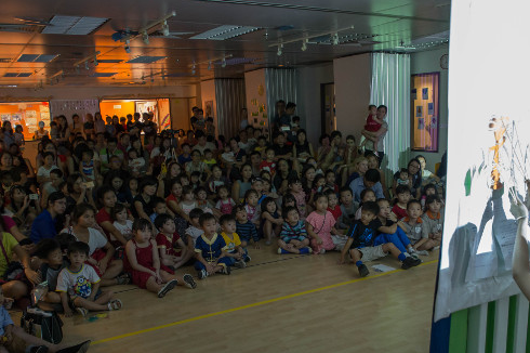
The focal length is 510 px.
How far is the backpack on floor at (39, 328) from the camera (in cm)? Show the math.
Edge pixels: (20, 317), (63, 333)
Physical size ≈ 35.0 cm
Apparent size = √((63 − 20)² + (333 − 317)²) = 46 px
Depth = focal length × physical size ÷ apparent size = 510 × 35.0 ÷ 46 = 388.0 cm
